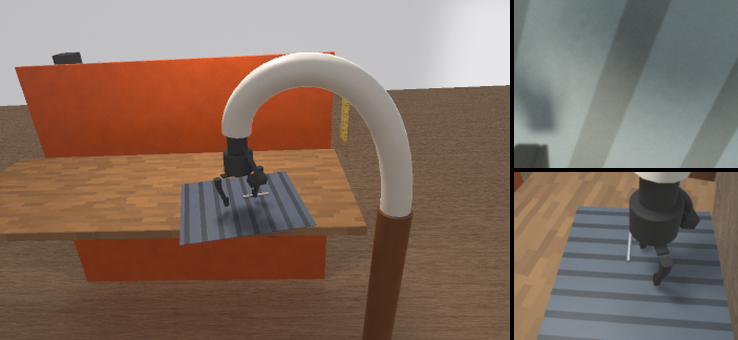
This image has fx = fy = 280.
1. how far away is the surface at (x=702, y=155) from the camera in this shot
About 122mm
2. distance camera the surface at (x=680, y=38)
About 101mm
3. So how far away from us is the surface at (x=705, y=80) in this picture?
About 108mm
4. Checking: how far is the surface at (x=557, y=115) from my camera right now?
About 110mm
5. Does the surface at (x=565, y=166) lie beyond 200mm of the camera? (Y/N)
N
6. depth from camera for the surface at (x=714, y=136)
About 119mm
7. Any idea how far the surface at (x=705, y=80) is from the surface at (x=557, y=115)?
About 59mm
